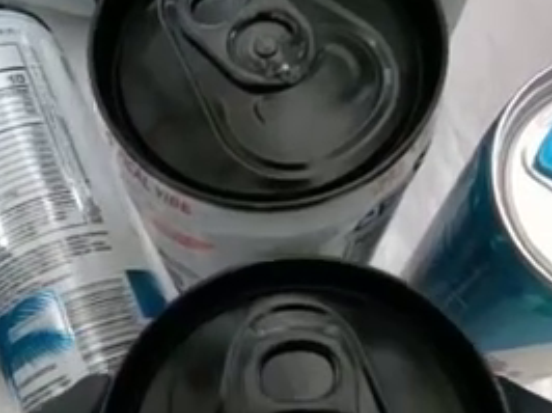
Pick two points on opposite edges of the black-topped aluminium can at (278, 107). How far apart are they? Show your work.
Real size ≈ 5.0 cm
Edge pixels: (100, 107), (432, 107)
Size in the image = 432 − 100 = 332 px
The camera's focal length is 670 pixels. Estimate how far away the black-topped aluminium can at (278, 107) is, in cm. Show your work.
Depth = focal length × real size / size in the image = 670 × 5.0 / 332 = 10.1 cm
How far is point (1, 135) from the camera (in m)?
0.21
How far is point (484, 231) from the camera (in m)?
0.12
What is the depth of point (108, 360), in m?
0.19
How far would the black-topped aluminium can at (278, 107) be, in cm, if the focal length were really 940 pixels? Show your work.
Depth = focal length × real size / size in the image = 940 × 5.0 / 332 = 14.2 cm
